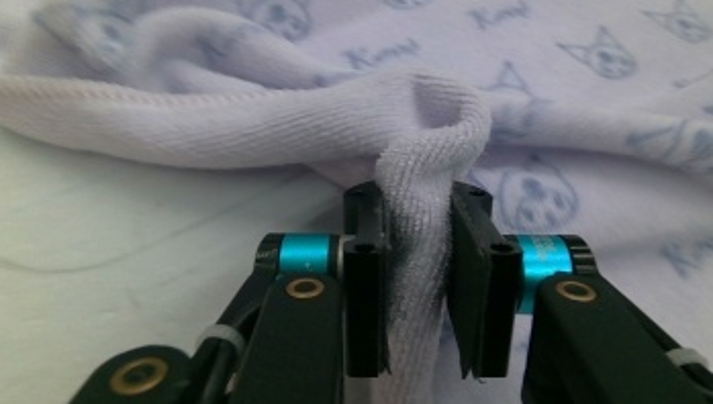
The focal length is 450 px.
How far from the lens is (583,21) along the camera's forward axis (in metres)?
0.177

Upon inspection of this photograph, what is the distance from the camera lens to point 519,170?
120mm

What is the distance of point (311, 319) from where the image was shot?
0.208ft

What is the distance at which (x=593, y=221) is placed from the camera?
0.111 m

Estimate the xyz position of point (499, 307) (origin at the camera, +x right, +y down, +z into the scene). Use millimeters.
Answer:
(24, 18, 75)

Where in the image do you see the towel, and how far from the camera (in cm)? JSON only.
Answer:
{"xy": [417, 260], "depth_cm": 9.0}

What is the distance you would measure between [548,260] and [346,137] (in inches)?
1.85

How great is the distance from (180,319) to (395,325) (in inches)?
1.95

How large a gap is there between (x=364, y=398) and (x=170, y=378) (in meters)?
0.039

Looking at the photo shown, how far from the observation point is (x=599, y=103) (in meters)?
0.154

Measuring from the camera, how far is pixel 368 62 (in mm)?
140

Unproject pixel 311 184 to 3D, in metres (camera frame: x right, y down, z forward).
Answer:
(-0.010, -0.004, 0.105)

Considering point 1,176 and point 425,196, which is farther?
point 1,176

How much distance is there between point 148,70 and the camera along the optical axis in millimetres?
105

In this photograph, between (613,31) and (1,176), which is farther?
(613,31)

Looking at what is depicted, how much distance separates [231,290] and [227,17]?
7.0cm

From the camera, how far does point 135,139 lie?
0.094 metres

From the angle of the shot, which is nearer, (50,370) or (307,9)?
(50,370)
